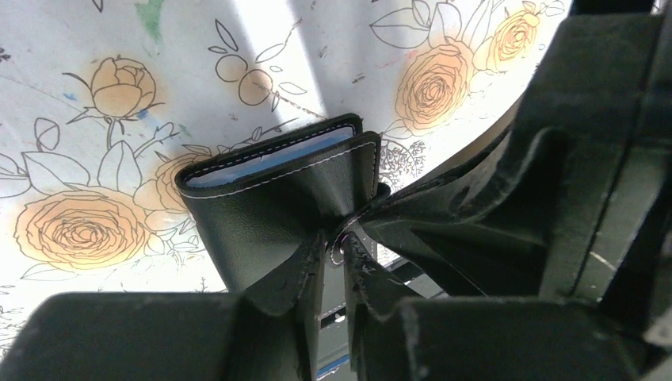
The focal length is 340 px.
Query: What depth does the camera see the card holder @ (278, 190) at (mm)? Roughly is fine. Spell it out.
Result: one hundred twenty-five millimetres
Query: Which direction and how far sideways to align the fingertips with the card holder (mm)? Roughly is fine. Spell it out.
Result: left: nineteen millimetres
